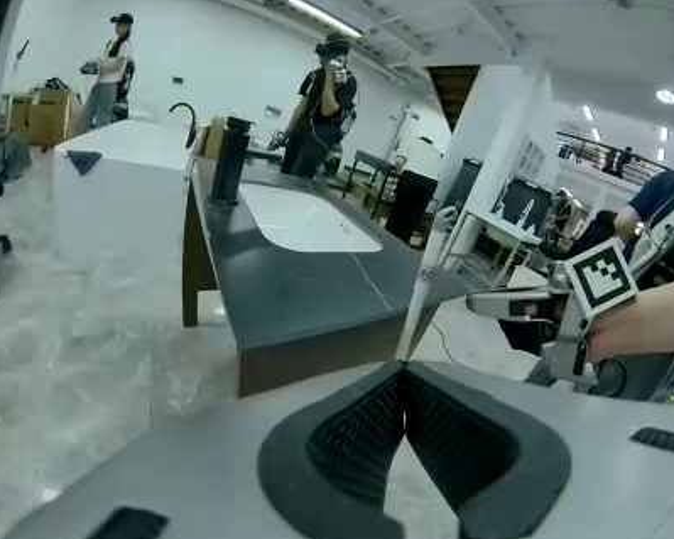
- the camera and the surface at (483, 338) more than 4 meters apart?
a. Yes b. No
- b
- the camera and the surface at (315, 203) more than 1 meter apart?
a. Yes b. No
- b
- the camera and the surface at (201, 92) more than 2.1 meters apart?
a. No b. Yes
- b
- the camera and the surface at (360, 289) more than 0.9 meters apart?
a. No b. Yes
- a
- the camera and the surface at (499, 225) more than 5 meters apart?
a. No b. Yes
- a
- the camera and the surface at (571, 61) more than 0.6 meters apart?
a. No b. Yes
- b
- I want to know how far the surface at (578, 308) is from the camera.
a. 0.2 meters b. 0.4 meters
- a
